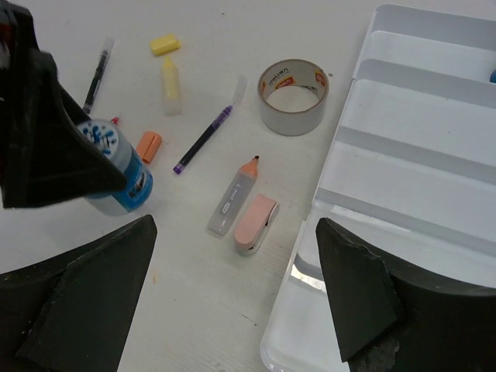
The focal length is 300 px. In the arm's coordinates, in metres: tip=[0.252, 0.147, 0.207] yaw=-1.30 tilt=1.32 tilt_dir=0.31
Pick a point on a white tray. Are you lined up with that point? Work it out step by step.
White tray: pixel (407, 181)
Spot straight below the gripper: (263, 281)
Offset right in the image ~ 0.164 m
Offset up in the image ~ 0.106 m
Image right, in the arm's axes = (cos(yaw), sin(yaw)) = (cos(-1.30), sin(-1.30)) = (0.267, -0.964)
Image up, in the arm's axes = (-sin(yaw), cos(yaw)) = (0.964, 0.267)
Move = offset right * image right + offset up * image up = 0.164 * (0.267, -0.964) + 0.106 * (0.964, 0.267) = (0.146, -0.130) m
Target = tip + move = (0.252, 0.147) + (0.146, -0.130) = (0.398, 0.017) m
Distance to move = sqrt(0.146**2 + (-0.130)**2) = 0.195 m
Lined up (within 0.02 m)? 0.195 >= 0.02, so no
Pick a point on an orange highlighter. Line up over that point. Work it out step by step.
Orange highlighter: pixel (229, 205)
Spot straight below the gripper: (263, 281)
Offset right in the image ~ -0.037 m
Offset up in the image ~ 0.081 m
Image right, in the arm's axes = (cos(yaw), sin(yaw)) = (cos(-1.30), sin(-1.30)) = (0.267, -0.964)
Image up, in the arm's axes = (-sin(yaw), cos(yaw)) = (0.964, 0.267)
Move = offset right * image right + offset up * image up = -0.037 * (0.267, -0.964) + 0.081 * (0.964, 0.267) = (0.068, 0.057) m
Target = tip + move = (0.252, 0.147) + (0.068, 0.057) = (0.320, 0.204) m
Distance to move = sqrt(0.068**2 + 0.057**2) = 0.089 m
Already lined up (within 0.02 m)? 0.089 >= 0.02, so no
